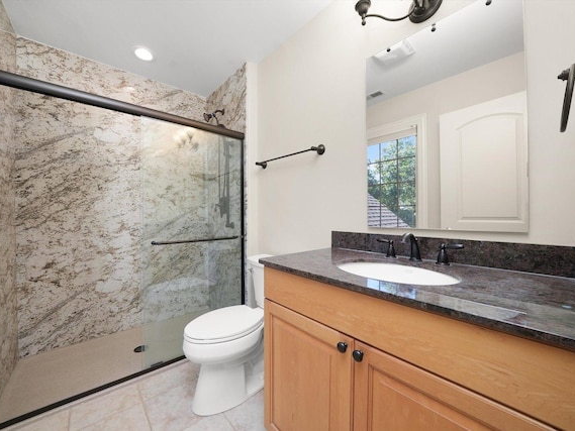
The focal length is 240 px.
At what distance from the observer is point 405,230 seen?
1.21 metres

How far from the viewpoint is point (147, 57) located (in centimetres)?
196

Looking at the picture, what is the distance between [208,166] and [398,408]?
191cm

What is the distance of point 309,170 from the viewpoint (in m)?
1.65

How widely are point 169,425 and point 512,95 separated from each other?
2.18 metres

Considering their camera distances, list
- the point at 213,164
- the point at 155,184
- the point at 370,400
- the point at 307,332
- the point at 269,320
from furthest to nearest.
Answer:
the point at 213,164, the point at 155,184, the point at 269,320, the point at 307,332, the point at 370,400

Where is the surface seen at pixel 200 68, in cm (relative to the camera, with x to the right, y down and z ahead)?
(-80, -135, 213)

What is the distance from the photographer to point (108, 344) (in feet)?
6.40

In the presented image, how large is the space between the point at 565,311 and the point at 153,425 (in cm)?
174

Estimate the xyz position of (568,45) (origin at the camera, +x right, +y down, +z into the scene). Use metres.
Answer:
(0.95, -0.58, 0.83)

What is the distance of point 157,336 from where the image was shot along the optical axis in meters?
1.71

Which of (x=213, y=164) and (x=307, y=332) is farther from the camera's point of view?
(x=213, y=164)

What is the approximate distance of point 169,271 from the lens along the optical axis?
5.89 feet

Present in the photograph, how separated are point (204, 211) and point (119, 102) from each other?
93cm

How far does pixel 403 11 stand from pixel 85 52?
2.40m

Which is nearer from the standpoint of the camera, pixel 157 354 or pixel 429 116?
pixel 429 116

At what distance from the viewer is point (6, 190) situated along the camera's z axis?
1.54 m

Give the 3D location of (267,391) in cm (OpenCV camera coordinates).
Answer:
(-10, 81, 108)

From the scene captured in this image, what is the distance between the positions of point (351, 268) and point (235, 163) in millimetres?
1475

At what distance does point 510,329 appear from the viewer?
48 cm

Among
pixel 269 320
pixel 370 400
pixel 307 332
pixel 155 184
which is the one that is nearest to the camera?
pixel 370 400

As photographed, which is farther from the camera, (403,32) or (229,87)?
(229,87)

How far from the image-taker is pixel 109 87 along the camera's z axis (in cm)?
209
